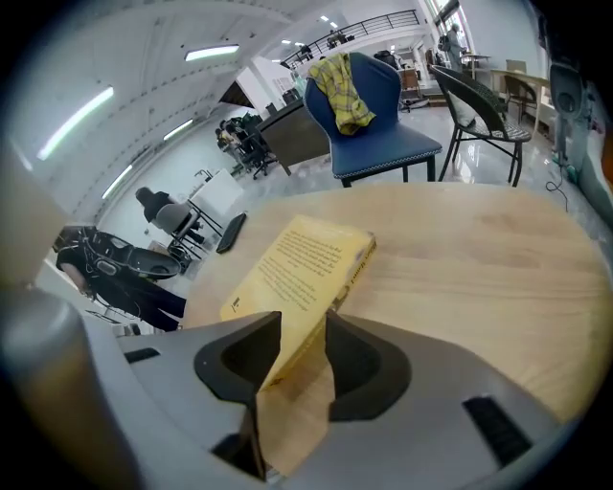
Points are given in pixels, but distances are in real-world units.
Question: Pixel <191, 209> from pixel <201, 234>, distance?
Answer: 42.6 in

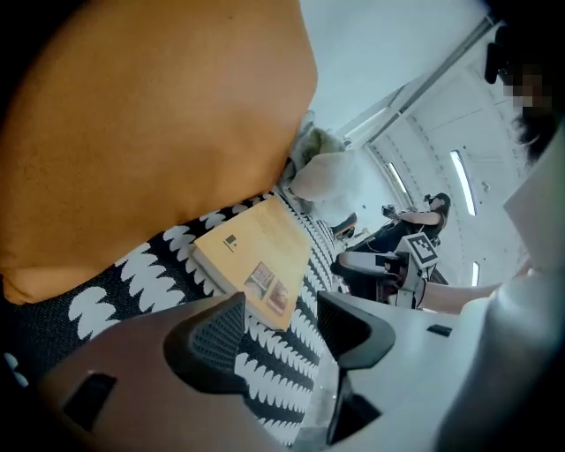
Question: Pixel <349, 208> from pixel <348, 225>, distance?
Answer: 18.0 in

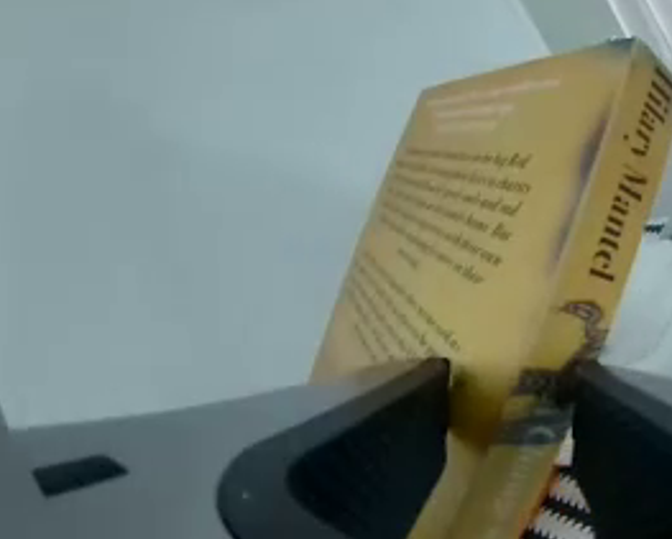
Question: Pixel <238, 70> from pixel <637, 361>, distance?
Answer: 32.5 in

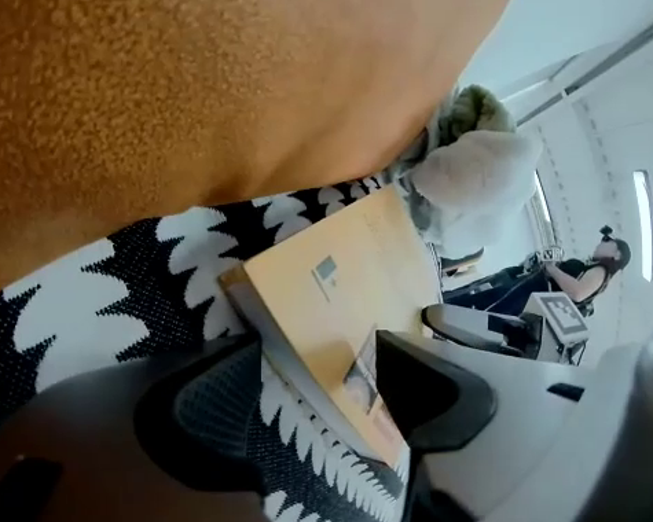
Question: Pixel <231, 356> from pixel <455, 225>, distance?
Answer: 15.2 in

